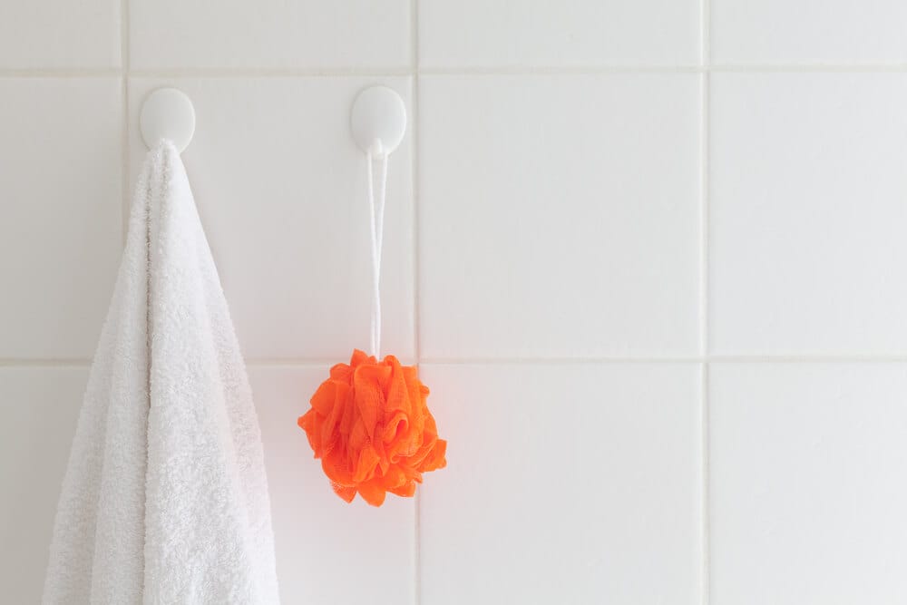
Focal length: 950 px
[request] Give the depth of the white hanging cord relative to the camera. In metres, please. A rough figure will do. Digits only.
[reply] 0.67
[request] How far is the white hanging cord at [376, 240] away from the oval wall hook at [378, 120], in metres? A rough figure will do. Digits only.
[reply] 0.09
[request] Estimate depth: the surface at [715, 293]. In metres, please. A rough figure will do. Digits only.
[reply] 0.69
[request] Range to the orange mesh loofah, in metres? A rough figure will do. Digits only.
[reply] 0.60
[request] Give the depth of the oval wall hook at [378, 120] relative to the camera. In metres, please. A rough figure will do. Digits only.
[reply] 0.67
